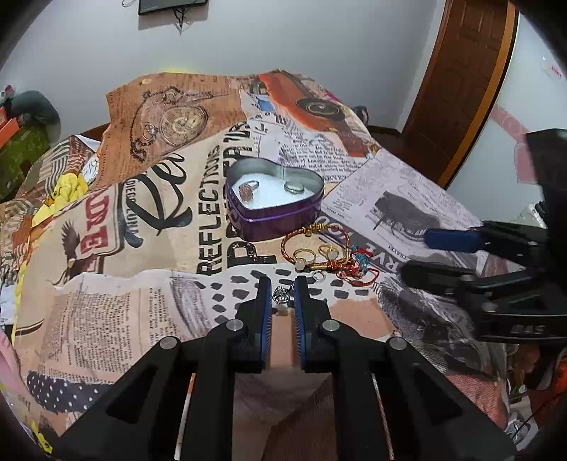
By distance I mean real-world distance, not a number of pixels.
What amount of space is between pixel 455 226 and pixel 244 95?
0.572 metres

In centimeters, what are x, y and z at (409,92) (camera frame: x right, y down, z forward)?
(122.9, -133.4, 157.2)

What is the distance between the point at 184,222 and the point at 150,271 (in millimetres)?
69

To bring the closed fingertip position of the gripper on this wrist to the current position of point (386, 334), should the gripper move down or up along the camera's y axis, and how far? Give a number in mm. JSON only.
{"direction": "down", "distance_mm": 37}

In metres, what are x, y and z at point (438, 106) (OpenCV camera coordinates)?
(1.359, -1.075, 1.334)

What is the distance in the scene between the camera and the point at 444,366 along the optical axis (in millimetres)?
91

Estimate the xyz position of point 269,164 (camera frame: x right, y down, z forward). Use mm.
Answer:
(-17, -72, 238)

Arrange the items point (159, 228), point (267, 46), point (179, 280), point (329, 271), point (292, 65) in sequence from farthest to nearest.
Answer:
point (292, 65), point (267, 46), point (159, 228), point (329, 271), point (179, 280)

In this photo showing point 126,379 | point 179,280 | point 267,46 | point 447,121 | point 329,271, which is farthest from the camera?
point 447,121

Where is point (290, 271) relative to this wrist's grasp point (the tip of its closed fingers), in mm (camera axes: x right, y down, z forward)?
(5, -1, 39)

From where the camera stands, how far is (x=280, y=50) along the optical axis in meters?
1.058

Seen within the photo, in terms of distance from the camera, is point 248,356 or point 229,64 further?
point 229,64

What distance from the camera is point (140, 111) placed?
0.398m

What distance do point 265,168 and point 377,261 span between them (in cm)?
15.5

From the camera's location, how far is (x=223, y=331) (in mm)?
74

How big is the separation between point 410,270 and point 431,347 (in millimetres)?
60

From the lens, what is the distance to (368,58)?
1224 millimetres

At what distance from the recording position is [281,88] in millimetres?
638

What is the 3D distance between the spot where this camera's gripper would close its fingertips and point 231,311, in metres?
0.041

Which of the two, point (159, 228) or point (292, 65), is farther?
point (292, 65)

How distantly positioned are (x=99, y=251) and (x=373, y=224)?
0.296 metres

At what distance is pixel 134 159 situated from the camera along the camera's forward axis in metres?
0.402

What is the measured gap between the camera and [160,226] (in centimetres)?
21.4

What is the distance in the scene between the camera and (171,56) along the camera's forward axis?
846 millimetres

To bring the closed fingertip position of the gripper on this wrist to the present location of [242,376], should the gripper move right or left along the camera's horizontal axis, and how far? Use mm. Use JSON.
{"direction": "left", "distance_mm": 23}

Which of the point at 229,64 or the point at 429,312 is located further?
the point at 229,64

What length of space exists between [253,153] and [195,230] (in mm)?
142
